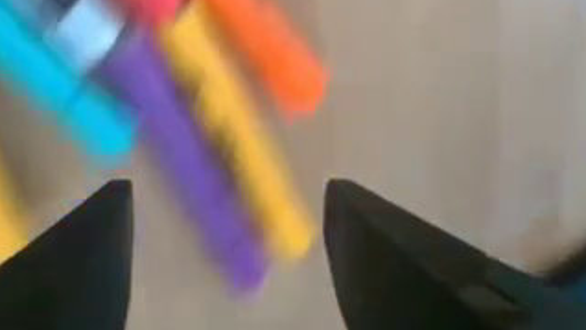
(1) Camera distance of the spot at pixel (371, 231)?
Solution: I'd estimate 0.091 metres.
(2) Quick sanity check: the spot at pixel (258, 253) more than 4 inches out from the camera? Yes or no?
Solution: Yes.
